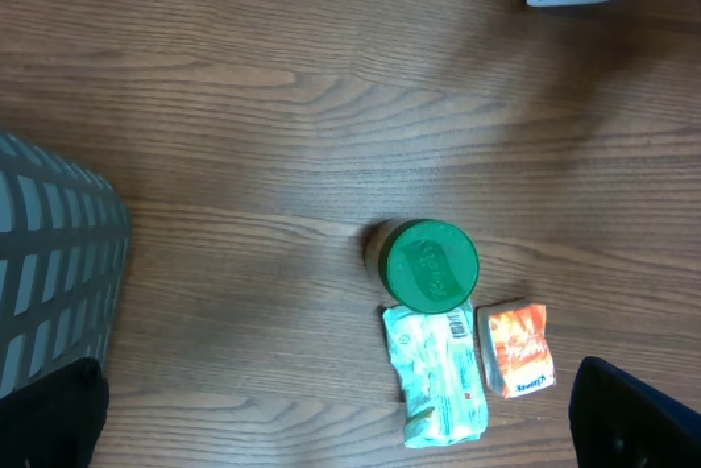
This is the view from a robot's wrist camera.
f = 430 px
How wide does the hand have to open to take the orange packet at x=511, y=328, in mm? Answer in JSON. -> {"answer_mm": 53}
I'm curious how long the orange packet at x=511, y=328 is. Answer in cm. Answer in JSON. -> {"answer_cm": 7.6}
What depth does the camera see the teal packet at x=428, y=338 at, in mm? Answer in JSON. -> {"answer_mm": 357}
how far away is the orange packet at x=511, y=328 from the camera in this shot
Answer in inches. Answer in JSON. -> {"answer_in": 14.1}
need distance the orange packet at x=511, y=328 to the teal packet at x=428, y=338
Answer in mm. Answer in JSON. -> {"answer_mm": 70}
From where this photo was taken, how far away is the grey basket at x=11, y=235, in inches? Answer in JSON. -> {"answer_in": 6.1}
